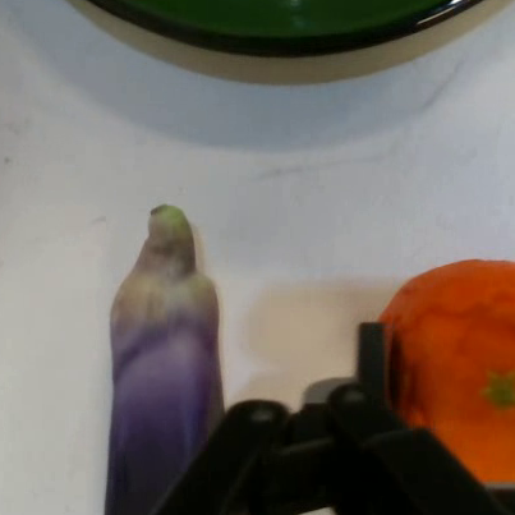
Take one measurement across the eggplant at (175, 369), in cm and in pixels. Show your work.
True size: about 3.0 cm
Edge pixels: (112, 368), (220, 371)
Size in pixels = sqrt((220 - 112)^2 + (371 - 368)^2) = 108 px
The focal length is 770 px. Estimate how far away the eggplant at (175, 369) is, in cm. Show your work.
Distance = focal length * true size / size in pixels = 770 * 3.0 / 108 = 21.4 cm
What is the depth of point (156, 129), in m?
0.258
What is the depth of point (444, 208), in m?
0.247
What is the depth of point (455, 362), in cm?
16.2
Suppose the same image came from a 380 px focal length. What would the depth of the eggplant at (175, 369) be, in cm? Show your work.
Distance = focal length * true size / size in pixels = 380 * 3.0 / 108 = 10.6 cm
